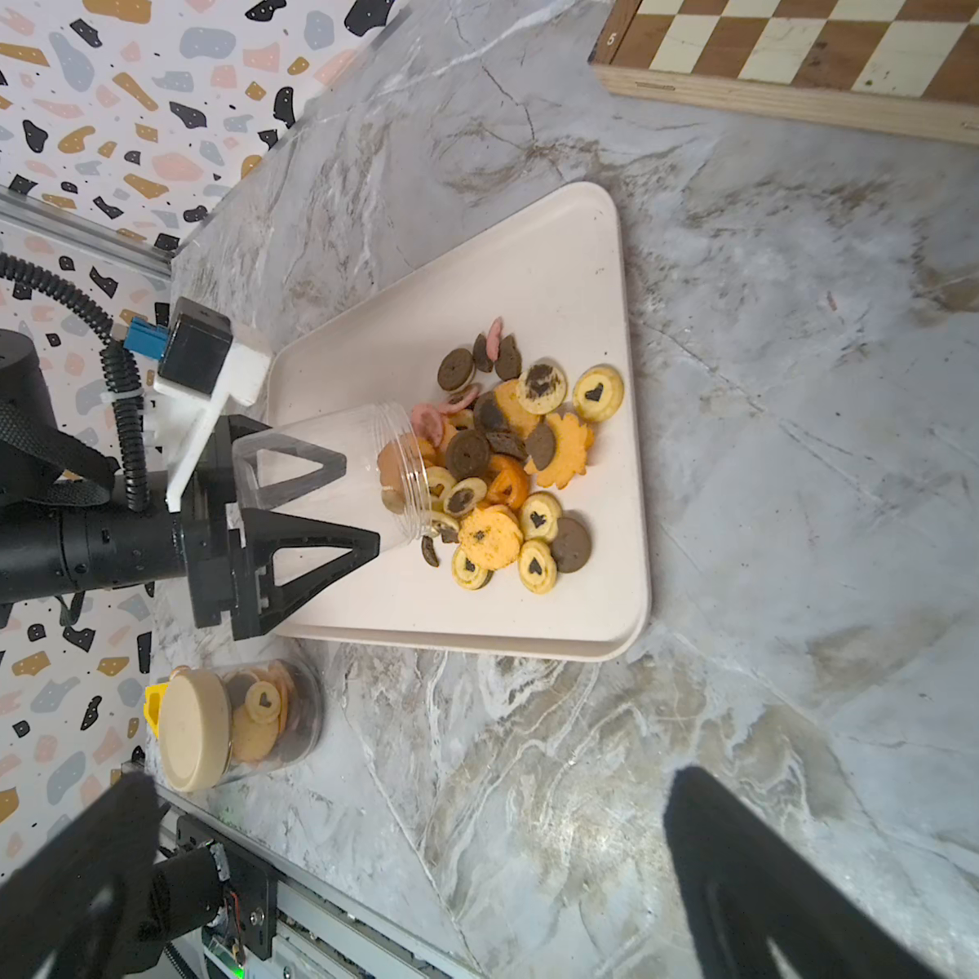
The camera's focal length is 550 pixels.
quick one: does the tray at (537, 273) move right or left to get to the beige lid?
left
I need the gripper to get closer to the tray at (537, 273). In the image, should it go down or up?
up
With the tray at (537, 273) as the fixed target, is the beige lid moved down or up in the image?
up
